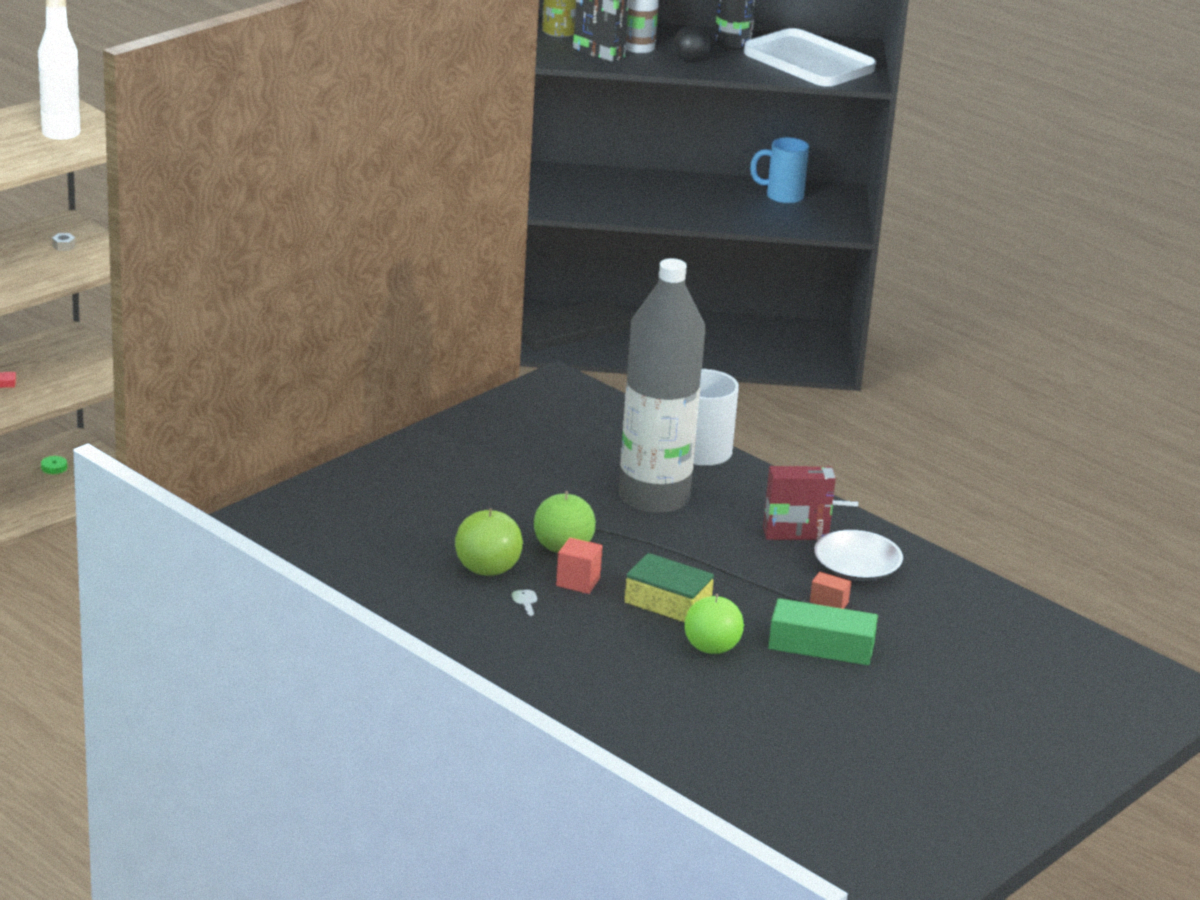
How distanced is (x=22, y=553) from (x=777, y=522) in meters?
1.71

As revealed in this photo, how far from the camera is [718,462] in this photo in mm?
3376

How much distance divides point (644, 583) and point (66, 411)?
1.68 m

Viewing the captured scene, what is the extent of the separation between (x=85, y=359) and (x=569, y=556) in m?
1.74

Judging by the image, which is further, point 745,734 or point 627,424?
point 627,424

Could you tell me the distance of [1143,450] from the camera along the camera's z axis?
16.406ft

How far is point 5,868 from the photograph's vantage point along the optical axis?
3.75m

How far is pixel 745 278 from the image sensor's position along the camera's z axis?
17.495 feet

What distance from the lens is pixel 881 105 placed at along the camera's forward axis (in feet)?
16.46

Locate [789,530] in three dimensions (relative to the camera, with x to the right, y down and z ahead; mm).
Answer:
(226, 96, 3219)

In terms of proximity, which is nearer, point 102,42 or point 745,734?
point 745,734

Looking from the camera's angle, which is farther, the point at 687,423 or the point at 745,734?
the point at 687,423

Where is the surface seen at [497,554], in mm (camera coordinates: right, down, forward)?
(-117, 119, 3076)

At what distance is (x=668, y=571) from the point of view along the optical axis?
307.2 cm

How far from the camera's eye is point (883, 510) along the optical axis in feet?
15.59

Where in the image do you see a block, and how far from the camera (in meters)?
(830, 591), 3.088 meters

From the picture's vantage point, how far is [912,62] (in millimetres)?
6672

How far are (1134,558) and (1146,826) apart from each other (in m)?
0.77
